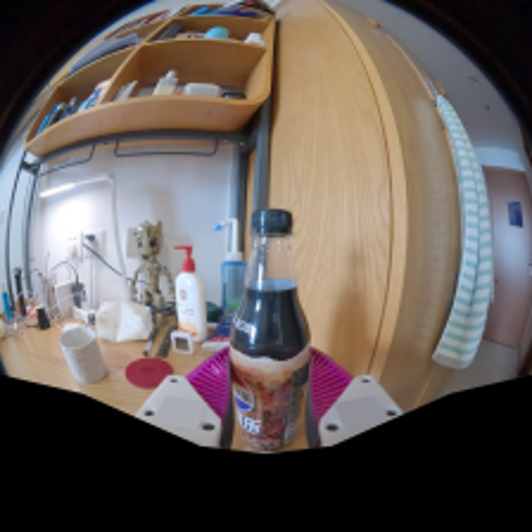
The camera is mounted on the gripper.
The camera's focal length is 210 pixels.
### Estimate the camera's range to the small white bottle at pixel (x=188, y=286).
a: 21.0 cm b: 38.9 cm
b

